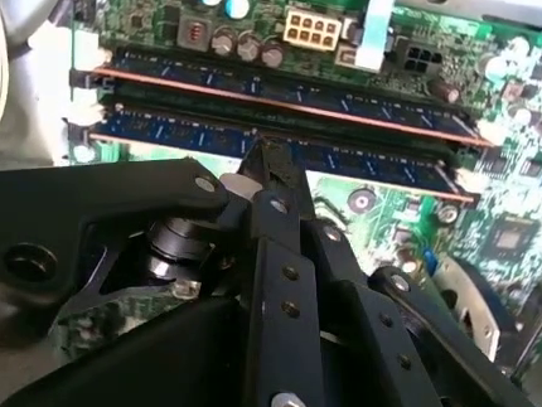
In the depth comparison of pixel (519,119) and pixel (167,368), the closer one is pixel (167,368).
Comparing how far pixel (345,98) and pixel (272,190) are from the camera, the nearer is pixel (272,190).
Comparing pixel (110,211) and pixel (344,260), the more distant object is pixel (344,260).
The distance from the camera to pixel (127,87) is 7.1 inches.
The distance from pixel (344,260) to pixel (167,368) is 2.2 inches.
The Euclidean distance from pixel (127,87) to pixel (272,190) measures 3.5 inches.
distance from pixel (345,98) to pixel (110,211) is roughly 4.5 inches
